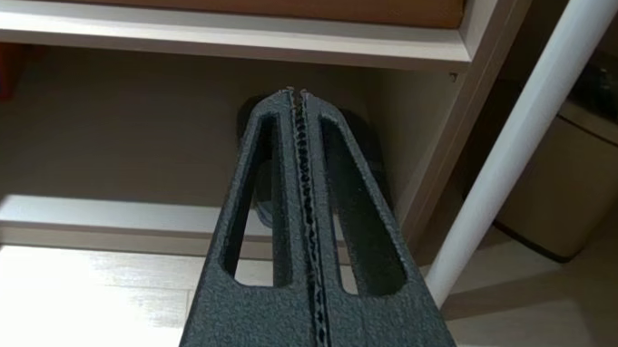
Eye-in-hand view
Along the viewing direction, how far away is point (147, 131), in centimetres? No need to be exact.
102cm

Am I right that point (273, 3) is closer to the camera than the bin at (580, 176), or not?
Yes

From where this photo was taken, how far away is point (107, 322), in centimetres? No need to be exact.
85cm

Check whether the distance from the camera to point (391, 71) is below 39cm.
No

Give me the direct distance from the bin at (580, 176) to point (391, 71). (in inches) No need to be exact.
13in

